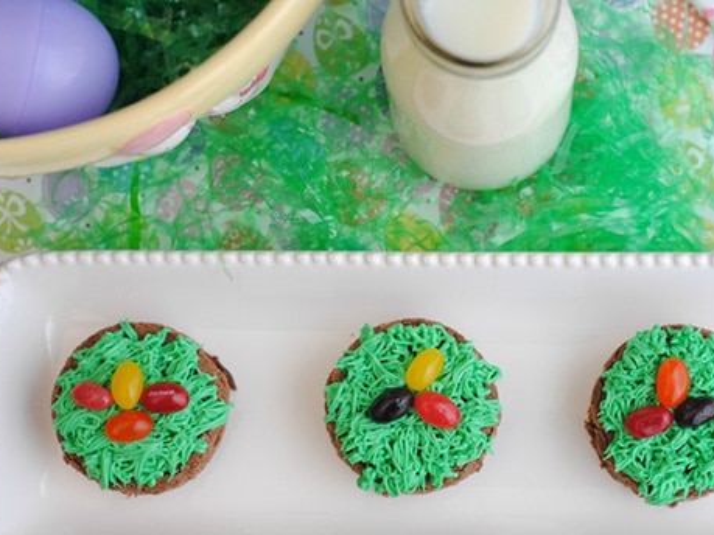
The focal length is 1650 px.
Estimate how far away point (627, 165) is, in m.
0.593
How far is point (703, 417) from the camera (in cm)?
54.8
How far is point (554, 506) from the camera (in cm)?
58.4
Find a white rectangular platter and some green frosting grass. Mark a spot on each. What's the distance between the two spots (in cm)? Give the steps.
White rectangular platter: at (537, 433), depth ~ 58.5 cm
Green frosting grass: at (680, 445), depth ~ 55.3 cm
Offset in the image plane ~ 4.6 cm
Depth offset = 58.5 - 55.3 = 3.2 cm
Straight-line distance = sqrt(offset in the image plane**2 + depth offset**2) = sqrt(4.6**2 + 3.2**2) = 5.6 cm
